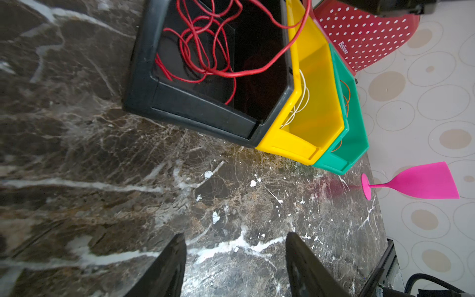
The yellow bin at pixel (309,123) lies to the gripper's right.
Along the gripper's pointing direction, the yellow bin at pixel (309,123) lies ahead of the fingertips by 7.0 in.
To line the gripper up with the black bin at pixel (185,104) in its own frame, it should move 1.4 in left and 2.4 in up.
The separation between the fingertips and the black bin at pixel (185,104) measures 3.6 in.
